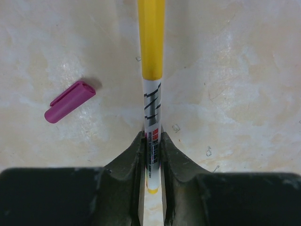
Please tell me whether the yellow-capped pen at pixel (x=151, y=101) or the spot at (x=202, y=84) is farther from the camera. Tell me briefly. The spot at (x=202, y=84), I'd say.
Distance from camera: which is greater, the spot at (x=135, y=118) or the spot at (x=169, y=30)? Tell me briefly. Looks like the spot at (x=135, y=118).
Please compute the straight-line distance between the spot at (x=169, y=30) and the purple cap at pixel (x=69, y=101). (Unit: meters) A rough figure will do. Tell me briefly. Estimated: 0.08 m.
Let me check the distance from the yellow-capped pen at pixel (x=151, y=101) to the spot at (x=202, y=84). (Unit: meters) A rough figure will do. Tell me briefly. It's about 0.05 m.
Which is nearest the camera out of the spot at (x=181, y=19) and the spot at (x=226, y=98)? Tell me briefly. I'd say the spot at (x=181, y=19).
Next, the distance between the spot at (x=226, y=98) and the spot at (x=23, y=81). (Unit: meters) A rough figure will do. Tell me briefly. Straight line: 0.15 m.
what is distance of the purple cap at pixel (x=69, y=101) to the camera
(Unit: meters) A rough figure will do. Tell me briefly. It's roughly 0.13 m from the lens.
